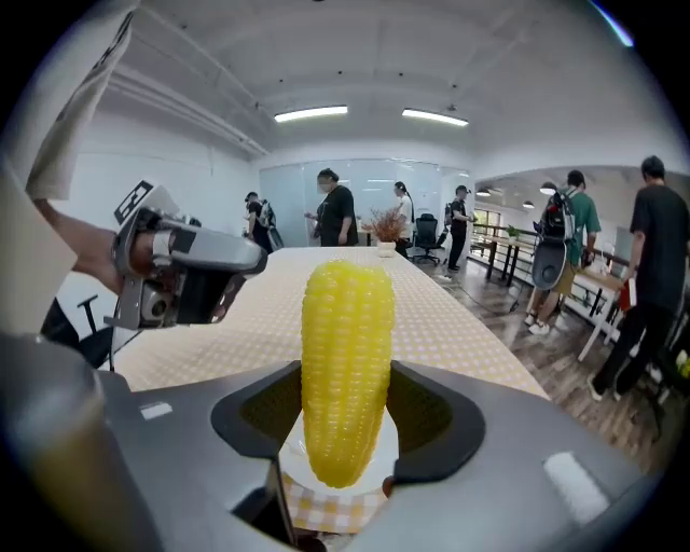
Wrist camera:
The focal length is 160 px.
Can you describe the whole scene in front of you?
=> My gripper is holding a yellow corn cob above a white plate on a long table with a checkered tablecloth. Another gripper device is on someone's arm at the left, and a vase of dried reddish flowers stands farther along the table. Several people are standing around the bright, white-walled room behind it, which has ceiling lights and a wood-look floor.
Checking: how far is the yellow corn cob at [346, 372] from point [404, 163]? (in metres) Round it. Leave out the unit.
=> 4.2
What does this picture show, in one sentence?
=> It shows a fisheye view of a gripper holding a yellow corn cob over a checkered table in a room with several people.
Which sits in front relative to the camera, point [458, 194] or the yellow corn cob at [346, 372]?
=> yellow corn cob at [346, 372]
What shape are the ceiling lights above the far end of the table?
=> They are long, narrow bars.
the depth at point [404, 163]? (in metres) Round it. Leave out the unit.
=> 3.1
